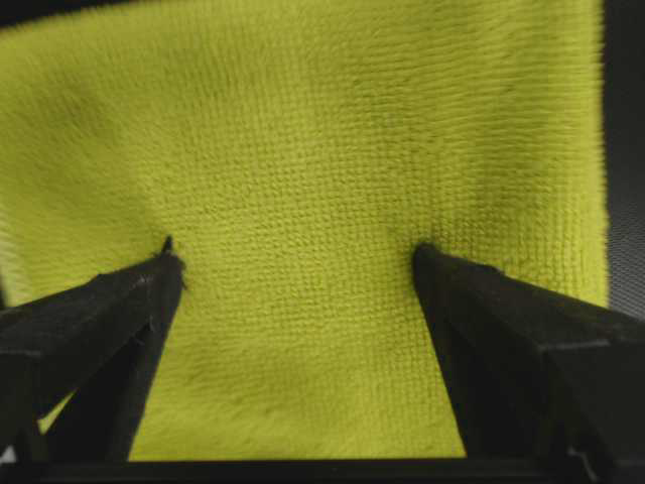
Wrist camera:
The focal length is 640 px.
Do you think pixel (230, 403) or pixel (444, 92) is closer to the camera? Pixel (444, 92) is closest.
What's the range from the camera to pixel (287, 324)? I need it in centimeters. Looks like 16.2cm.
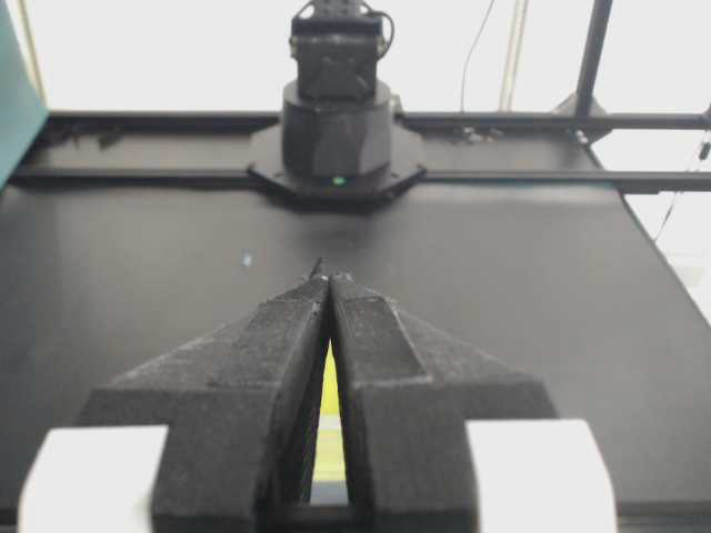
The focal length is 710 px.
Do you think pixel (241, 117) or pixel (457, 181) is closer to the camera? Pixel (457, 181) is closest.
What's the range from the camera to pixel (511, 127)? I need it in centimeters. Looks like 97.8cm.
